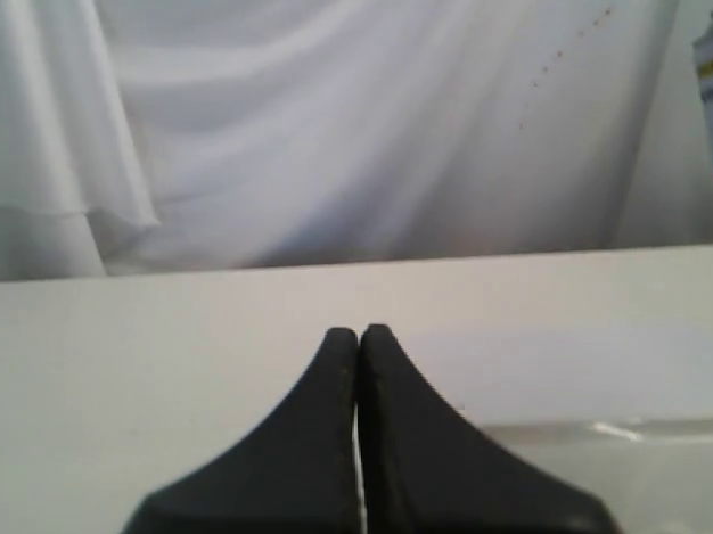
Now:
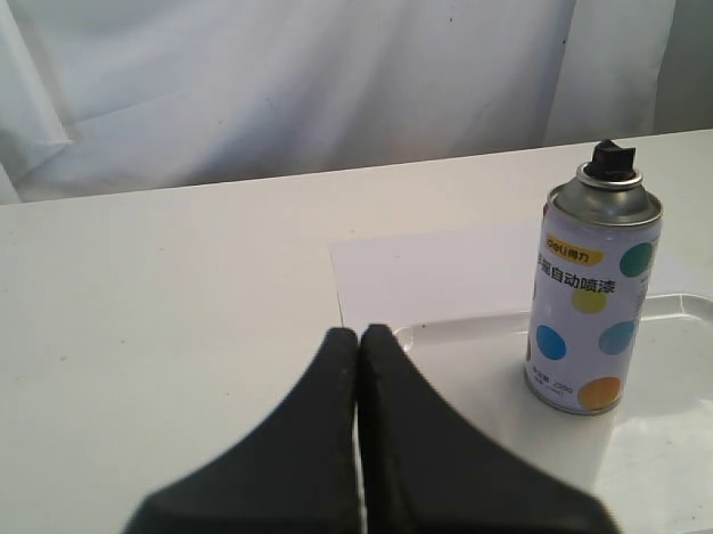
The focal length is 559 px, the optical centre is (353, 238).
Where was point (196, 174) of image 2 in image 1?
[267, 258]
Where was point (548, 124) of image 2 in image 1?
[619, 227]
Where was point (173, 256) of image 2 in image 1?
[243, 340]
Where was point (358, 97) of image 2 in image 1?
[426, 192]
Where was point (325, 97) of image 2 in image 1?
[394, 191]
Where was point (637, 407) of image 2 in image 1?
out of view
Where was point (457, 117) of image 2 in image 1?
[523, 216]
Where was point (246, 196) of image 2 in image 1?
[314, 284]
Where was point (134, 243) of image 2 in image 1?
[208, 324]
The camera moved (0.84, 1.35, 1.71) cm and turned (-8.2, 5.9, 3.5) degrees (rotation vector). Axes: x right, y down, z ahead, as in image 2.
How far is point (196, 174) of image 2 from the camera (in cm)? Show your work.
Same point in image 1: (267, 258)
Lens distortion: small
With the camera's turn undone = (267, 258) rotated by (8.2, -5.9, -3.5) degrees = (205, 184)
Disparity in y = 184 - 174 = 10 px
Pixels from centre = 184 - 238 = -54 px
Depth = (focal length * move down - pixels from centre * move ahead) / disparity = (559 * 1.35 - (-54) * 1.71) / 10 = (754.65 - (-92.34)) / 10 = 846.99 / 10 = 84.7 cm
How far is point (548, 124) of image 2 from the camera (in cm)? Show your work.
Same point in image 1: (619, 227)
Lens distortion: small
With the camera's turn undone = (619, 227) rotated by (8.2, -5.9, -3.5) degrees = (551, 134)
Disparity in y = 134 - 124 = 10 px
Pixels from centre = 134 - 238 = -104 px
Depth = (focal length * move down - pixels from centre * move ahead) / disparity = (559 * 1.35 - (-104) * 1.71) / 10 = (754.65 - (-177.84)) / 10 = 932.49 / 10 = 93.2 cm
